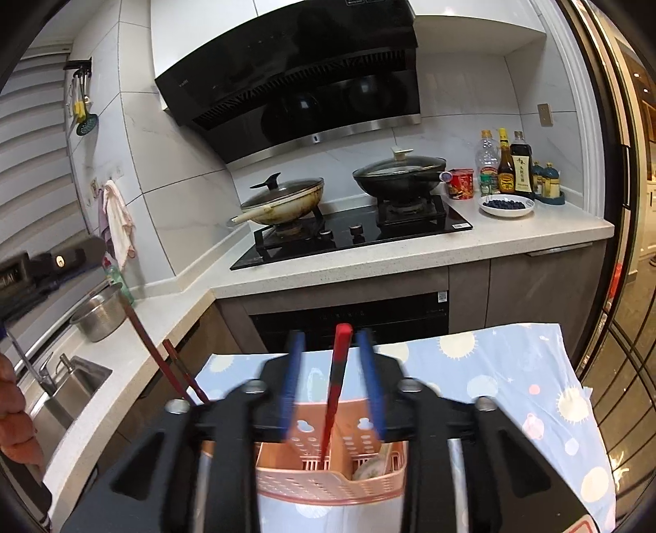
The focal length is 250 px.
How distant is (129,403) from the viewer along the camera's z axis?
36.4cm

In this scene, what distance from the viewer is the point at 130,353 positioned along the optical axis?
0.485 m

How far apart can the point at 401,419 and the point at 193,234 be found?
97.5cm

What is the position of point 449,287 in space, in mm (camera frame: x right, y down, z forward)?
(315, 29, 615)

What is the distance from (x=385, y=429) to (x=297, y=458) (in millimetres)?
263

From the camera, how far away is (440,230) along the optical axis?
651 mm

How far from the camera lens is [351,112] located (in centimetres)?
85.1

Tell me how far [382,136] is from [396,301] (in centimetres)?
73.1

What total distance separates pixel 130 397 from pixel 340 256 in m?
0.633

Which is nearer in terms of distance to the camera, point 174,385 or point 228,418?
point 228,418

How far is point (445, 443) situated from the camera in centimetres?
5.0

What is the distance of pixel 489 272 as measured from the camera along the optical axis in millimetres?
573

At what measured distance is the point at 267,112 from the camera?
0.837 metres

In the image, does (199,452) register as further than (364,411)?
No

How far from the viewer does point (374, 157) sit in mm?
1010

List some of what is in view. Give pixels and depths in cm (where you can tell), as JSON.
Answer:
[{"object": "steel pot", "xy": [101, 314]}, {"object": "stove", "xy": [357, 234], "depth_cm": 74.3}, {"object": "counter", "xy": [513, 238], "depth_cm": 51.7}, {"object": "red chopstick", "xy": [334, 390], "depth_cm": 17.6}]

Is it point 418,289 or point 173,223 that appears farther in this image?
point 173,223

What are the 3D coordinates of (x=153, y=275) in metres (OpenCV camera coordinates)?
(-0.637, -0.001, 0.761)
